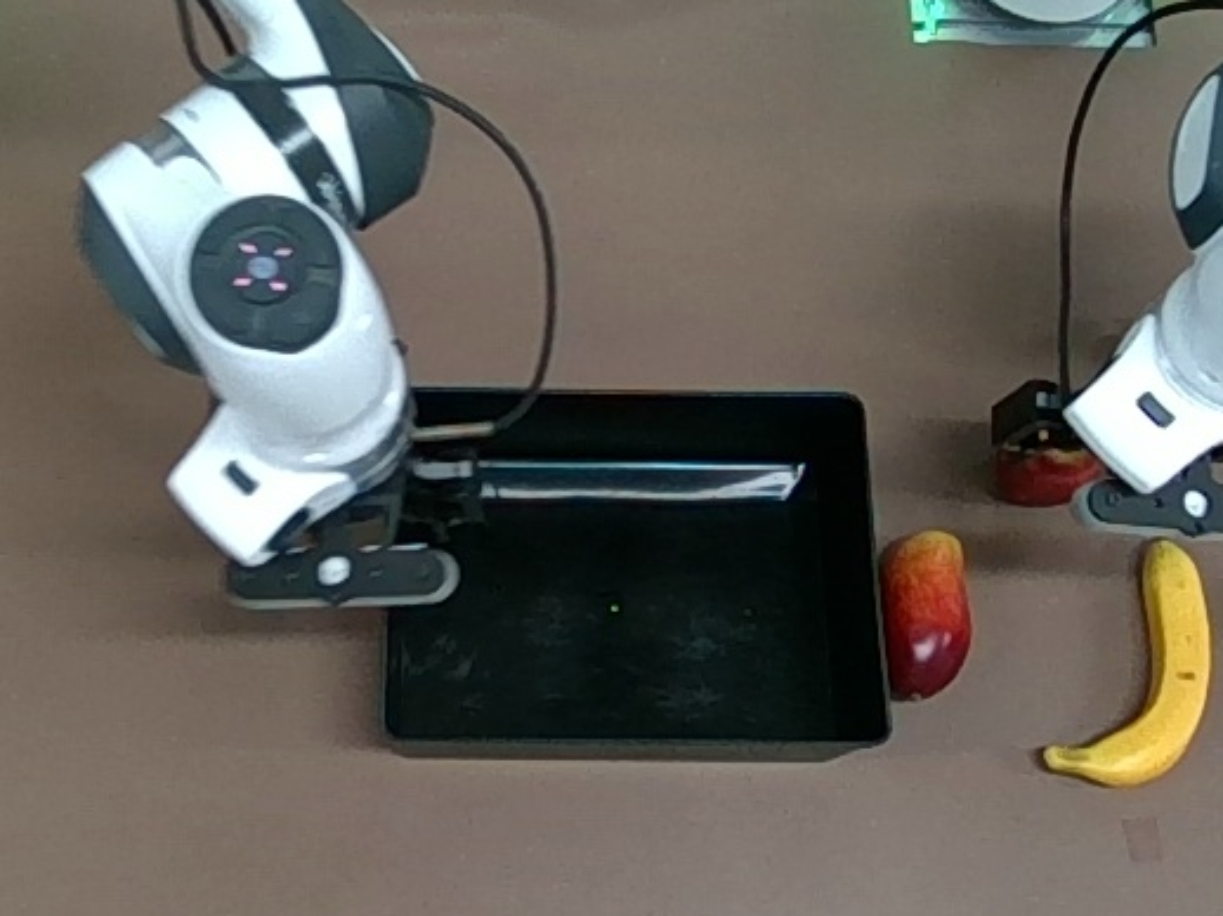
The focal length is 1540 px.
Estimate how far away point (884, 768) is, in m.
1.059
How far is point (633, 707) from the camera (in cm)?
107.1
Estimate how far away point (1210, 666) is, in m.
1.041
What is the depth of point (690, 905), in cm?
103.1
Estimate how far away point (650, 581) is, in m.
1.099
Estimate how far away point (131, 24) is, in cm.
125.8
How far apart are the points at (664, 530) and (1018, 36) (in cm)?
53.0
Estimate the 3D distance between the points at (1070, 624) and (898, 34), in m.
0.504
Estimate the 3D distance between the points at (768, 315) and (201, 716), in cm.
52.1
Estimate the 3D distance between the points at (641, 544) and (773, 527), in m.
0.098
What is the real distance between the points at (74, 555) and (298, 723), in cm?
20.5
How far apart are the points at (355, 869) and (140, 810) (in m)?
0.153
